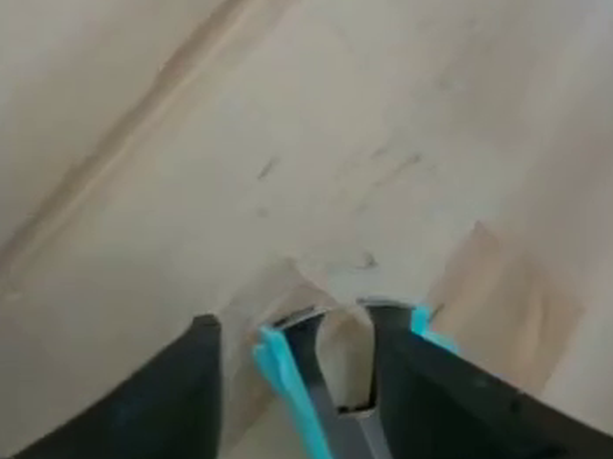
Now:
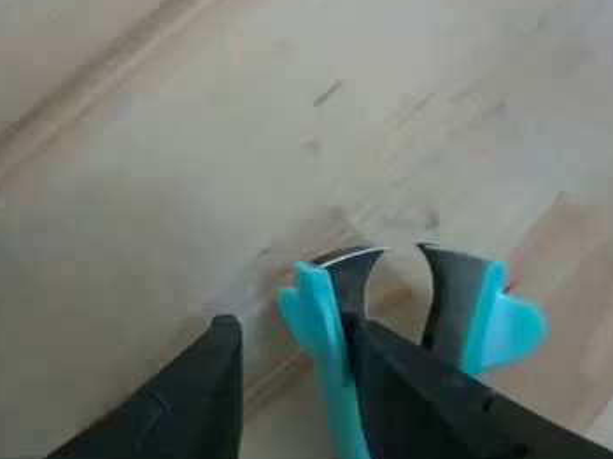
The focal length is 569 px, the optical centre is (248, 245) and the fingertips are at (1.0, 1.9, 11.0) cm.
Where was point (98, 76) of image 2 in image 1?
[84, 180]
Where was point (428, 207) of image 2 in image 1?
[364, 248]
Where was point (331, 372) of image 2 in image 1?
[297, 405]
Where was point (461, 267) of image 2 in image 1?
[392, 317]
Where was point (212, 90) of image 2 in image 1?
[175, 177]
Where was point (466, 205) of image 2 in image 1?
[396, 242]
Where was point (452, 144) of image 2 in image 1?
[377, 193]
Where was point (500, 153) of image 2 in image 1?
[419, 195]
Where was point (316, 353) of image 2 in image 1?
[281, 392]
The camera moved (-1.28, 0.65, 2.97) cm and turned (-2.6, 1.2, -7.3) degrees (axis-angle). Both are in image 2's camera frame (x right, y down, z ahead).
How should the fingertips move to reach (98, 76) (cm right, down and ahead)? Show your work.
Same point in image 1: (84, 180)
Lens distortion: small
Corrected for the turn = (84, 180) rotated by (2.6, -1.2, 7.3) degrees = (81, 132)
Shift in y = 132 - 76 = 56 px
Pixels from centre = 132 - 245 = -113 px
Depth = (focal length * move down - pixels from centre * move ahead) / shift = (569 * 0.65 - (-113) * 2.97) / 56 = (369.85 - (-335.61)) / 56 = 705.46 / 56 = 12.6 cm
Right of the camera = (x - centre x) * depth / focal length = (98 - 248) * 12.6 / 569 = -3.3 cm
Down from the camera = (y - centre y) * depth / focal length = (76 - 245) * 12.6 / 569 = -3.7 cm
Offset = (right, down, depth) - fingertips = (-3.3, -3.7, 12.6) - (1.0, 1.9, 11.0) = (-4.3, -5.6, 1.6) cm
If I closed now, would that point be between the fingertips? no
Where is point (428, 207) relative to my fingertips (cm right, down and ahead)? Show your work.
Same point in image 1: (364, 248)
Lens distortion: small
Corrected for the turn = (364, 248) rotated by (2.6, -1.2, 7.3) degrees = (352, 236)
Shift in x = 352 - 428 = -76 px
Pixels from centre = 352 - 248 = 104 px
Depth = (focal length * move right - pixels from centre * move ahead) / shift = (569 * (-1.28) - 104 * 2.97) / (-76) = (-728.32 - 308.88) / (-76) = -1037.2 / (-76) = 13.6 cm
Right of the camera = (x - centre x) * depth / focal length = (428 - 248) * 13.6 / 569 = 4.3 cm
Down from the camera = (y - centre y) * depth / focal length = (207 - 245) * 13.6 / 569 = -0.9 cm
Offset = (right, down, depth) - fingertips = (4.3, -0.9, 13.6) - (1.0, 1.9, 11.0) = (3.3, -2.8, 2.6) cm
If I closed now, would that point be between the fingertips? no
